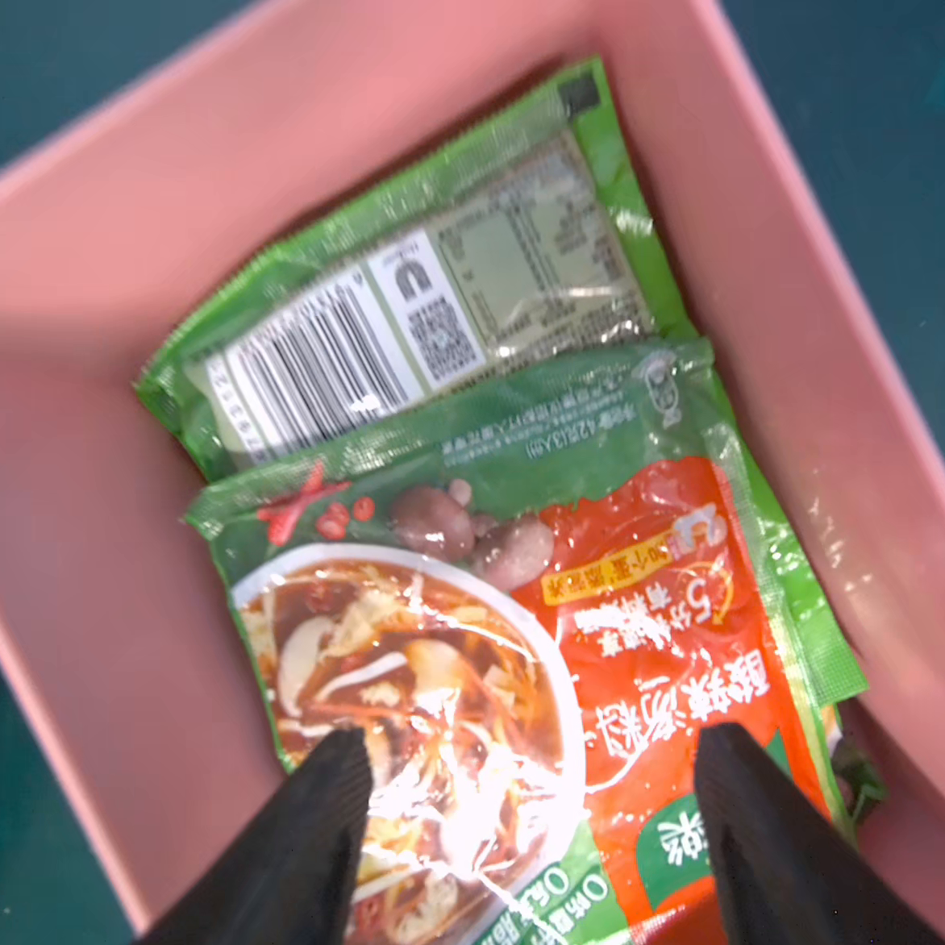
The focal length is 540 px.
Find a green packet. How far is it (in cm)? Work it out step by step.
Pixel: (497, 260)
Edge pixels: (145, 367), (642, 197)
Size in the image = √((642 - 145)² + (367 - 197)²) = 525 px
Real size ≈ 13.1 cm
Distance from the camera = focal length × real size / size in the image = 540 × 13.1 / 525 = 13.5 cm
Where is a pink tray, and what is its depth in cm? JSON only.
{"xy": [8, 314], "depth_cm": 11.4}
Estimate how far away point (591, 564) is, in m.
0.129
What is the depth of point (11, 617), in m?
0.099
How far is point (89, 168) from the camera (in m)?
0.097
